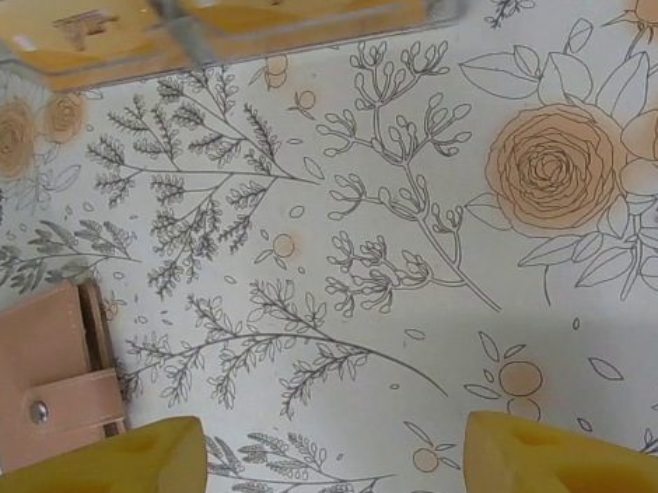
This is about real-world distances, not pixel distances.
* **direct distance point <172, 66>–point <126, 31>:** 0.022 m
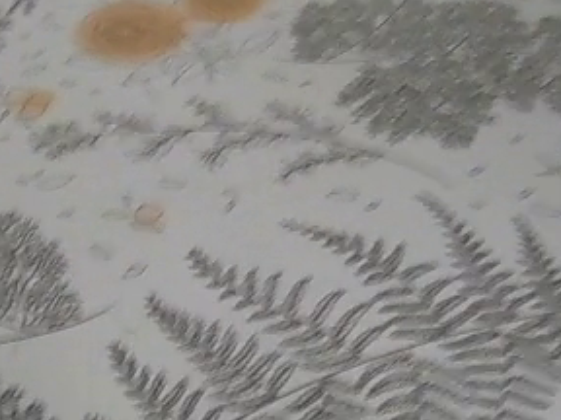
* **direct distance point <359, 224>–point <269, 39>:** 0.093 m
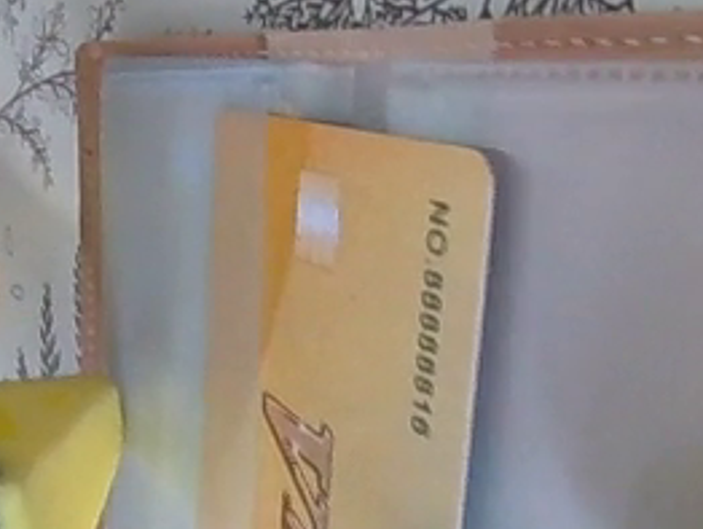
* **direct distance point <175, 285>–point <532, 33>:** 0.076 m
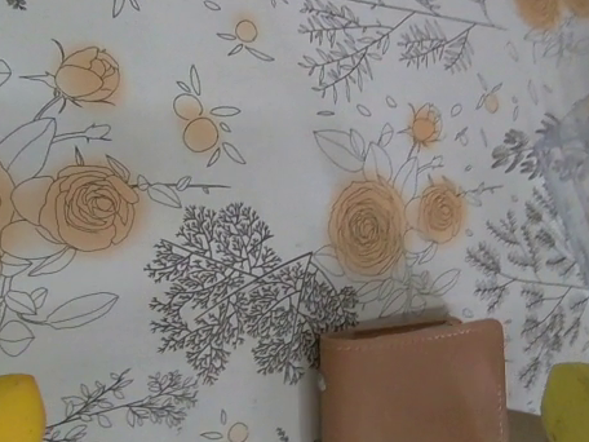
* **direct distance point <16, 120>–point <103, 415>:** 0.090 m
